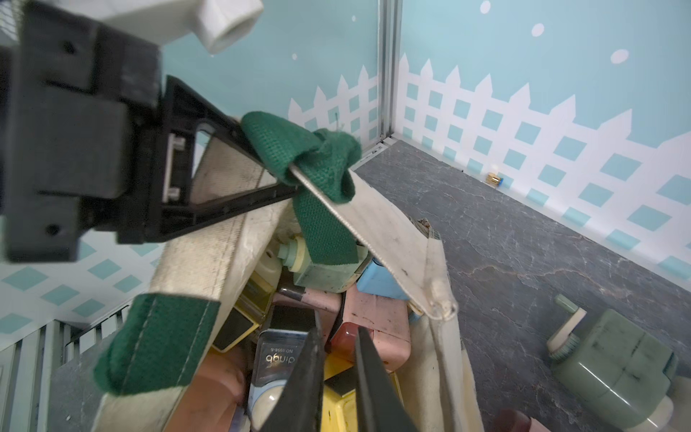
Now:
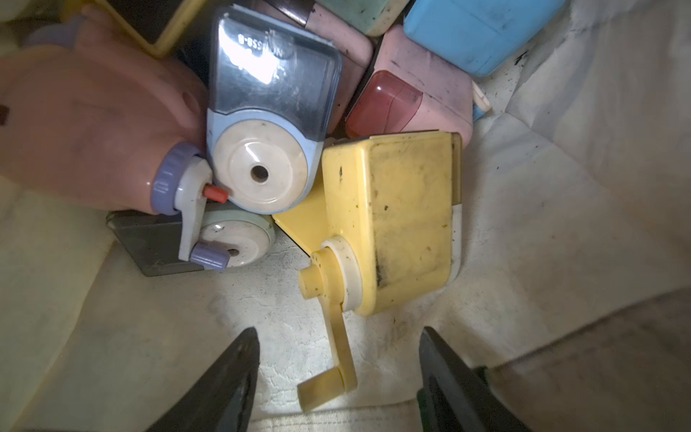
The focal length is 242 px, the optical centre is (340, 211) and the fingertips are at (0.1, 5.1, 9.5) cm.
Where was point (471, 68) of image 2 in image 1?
[401, 298]
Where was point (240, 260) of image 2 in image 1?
out of view
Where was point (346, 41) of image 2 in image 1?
[325, 303]
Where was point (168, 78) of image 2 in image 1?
[230, 368]
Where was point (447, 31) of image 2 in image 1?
[381, 288]
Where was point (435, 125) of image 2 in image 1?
[384, 350]
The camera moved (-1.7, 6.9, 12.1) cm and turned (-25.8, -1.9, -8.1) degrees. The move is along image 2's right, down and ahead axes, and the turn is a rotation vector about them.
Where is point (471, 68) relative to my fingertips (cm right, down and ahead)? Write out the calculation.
In image 1: (401, 298)
Lens distortion: small, but non-square pixels can throw off triangulation
Depth ≈ 17.3 cm
Right of the camera ≈ 9.4 cm
Down from the camera ≈ -9.5 cm
Offset = (right, down, depth) - fingertips = (9.4, -9.5, 17.3) - (0.1, 5.1, 9.5) = (9.3, -14.6, 7.8) cm
Between the fingers? no
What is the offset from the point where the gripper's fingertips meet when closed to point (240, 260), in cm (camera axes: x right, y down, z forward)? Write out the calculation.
In image 1: out of view, so can't triangulate
Depth ≈ 16.2 cm
Right of the camera ≈ -6.7 cm
Down from the camera ≈ 3.0 cm
Offset = (right, down, depth) - fingertips = (-6.7, 3.0, 16.2) - (0.1, 5.1, 9.5) = (-6.8, -2.1, 6.7) cm
Between the fingers? no
